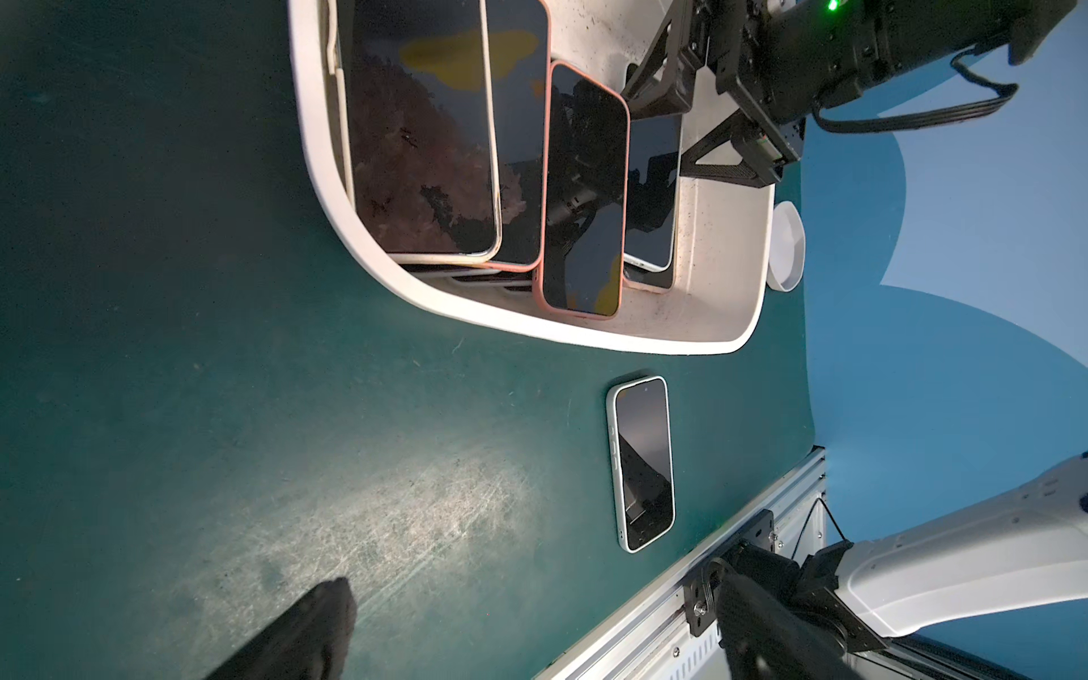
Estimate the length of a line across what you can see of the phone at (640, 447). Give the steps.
True size ≈ 14.9 cm
Edge pixels: (635, 380), (649, 544)
Size in the image = √((649 - 635)² + (544 - 380)²) = 165 px
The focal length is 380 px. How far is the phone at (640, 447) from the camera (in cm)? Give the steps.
Distance = focal length · true size / size in the image = 380 · 14.9 / 165 = 34.3 cm
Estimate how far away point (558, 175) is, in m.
0.243
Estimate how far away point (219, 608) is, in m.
0.187
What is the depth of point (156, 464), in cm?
17.2
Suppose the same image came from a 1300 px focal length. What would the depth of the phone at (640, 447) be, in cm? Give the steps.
Distance = focal length · true size / size in the image = 1300 · 14.9 / 165 = 117.4 cm
